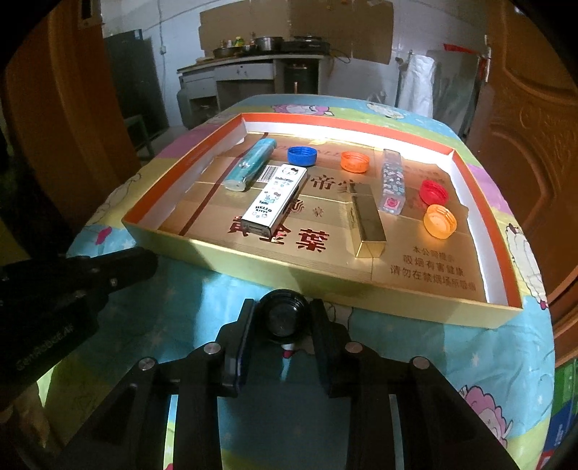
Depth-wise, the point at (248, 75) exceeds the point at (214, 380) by 46 inches.
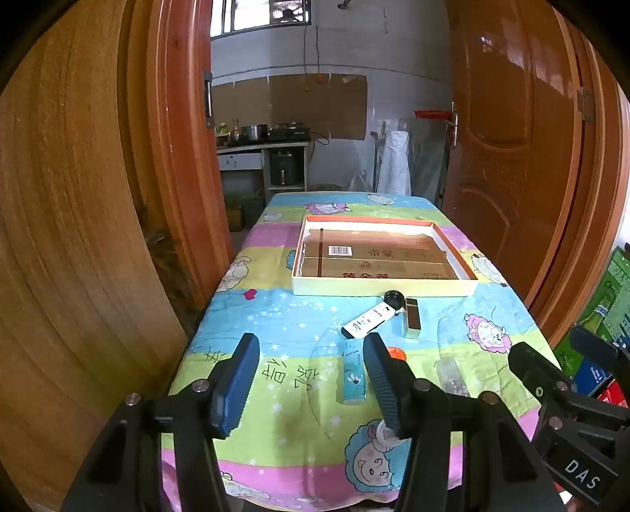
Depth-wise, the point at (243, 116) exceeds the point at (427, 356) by 63 inches.
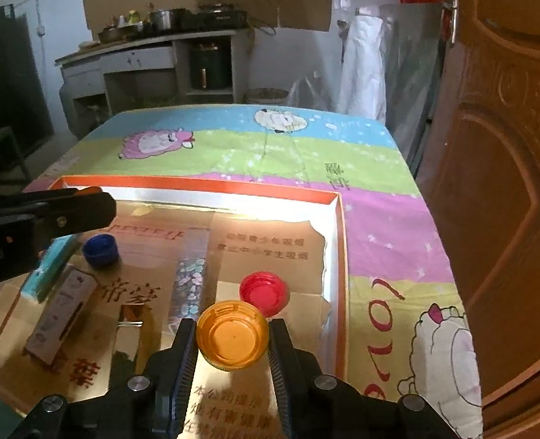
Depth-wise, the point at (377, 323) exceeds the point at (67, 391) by 2 inches.
